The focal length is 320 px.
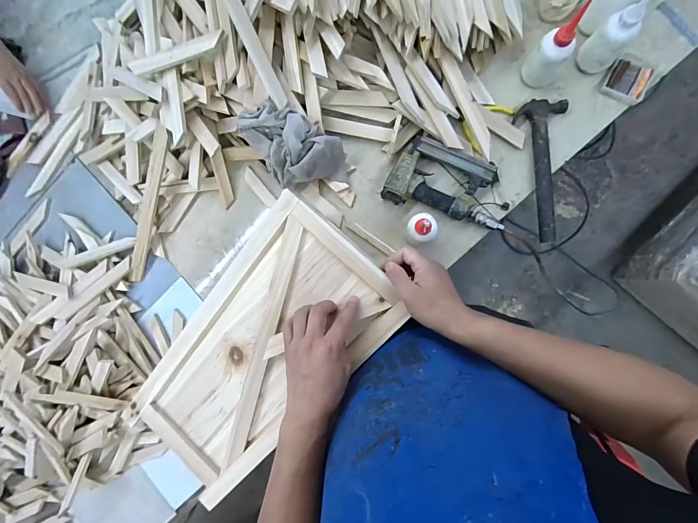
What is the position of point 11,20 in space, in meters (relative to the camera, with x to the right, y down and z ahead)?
(-0.796, -0.567, 0.768)

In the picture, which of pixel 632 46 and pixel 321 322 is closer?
pixel 321 322

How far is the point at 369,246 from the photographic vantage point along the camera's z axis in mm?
689

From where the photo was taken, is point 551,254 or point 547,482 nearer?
point 547,482

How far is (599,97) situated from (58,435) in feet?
4.285

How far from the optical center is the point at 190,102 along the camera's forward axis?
608 millimetres

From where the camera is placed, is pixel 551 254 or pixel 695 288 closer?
pixel 695 288

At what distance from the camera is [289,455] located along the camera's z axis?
362 millimetres

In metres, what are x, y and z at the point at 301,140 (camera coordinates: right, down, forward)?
(-0.088, -0.226, 0.602)

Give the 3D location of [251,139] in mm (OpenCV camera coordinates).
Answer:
(-189, -236, 627)

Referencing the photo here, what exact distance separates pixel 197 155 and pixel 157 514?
85.4 centimetres

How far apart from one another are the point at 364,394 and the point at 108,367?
617 mm

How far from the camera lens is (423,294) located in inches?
16.01

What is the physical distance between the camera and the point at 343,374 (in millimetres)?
397

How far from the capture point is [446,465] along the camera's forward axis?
24.0 centimetres

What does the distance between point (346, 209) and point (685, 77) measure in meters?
1.472

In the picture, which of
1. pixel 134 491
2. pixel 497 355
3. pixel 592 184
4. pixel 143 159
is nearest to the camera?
pixel 497 355

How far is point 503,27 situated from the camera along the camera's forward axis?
59.1 cm

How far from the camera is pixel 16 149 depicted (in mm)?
779

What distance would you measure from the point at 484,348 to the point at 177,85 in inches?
26.72

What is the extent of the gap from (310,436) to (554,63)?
0.704m

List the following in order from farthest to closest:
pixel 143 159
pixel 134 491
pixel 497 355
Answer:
1. pixel 134 491
2. pixel 143 159
3. pixel 497 355

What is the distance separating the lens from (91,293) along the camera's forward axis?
0.726 meters
